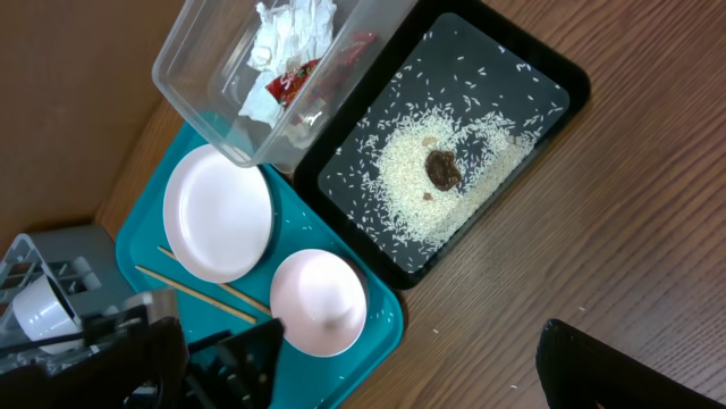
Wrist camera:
- Which way should a virtual pan shift the view, left or right, so that the white cup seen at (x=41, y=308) drifts toward the edge?
- Right
- Swinging the camera right or left would put the white cup farther from the centre of view. Which is it?
- Right
- Starting from the centre of the picture, which direction leads away from the plate seen at (x=218, y=203), left or right?
- Right
- If one arm comes in from the left edge of the photo and another from the right, which arm is nearer to the plate seen at (x=218, y=203), left or right?
- Left
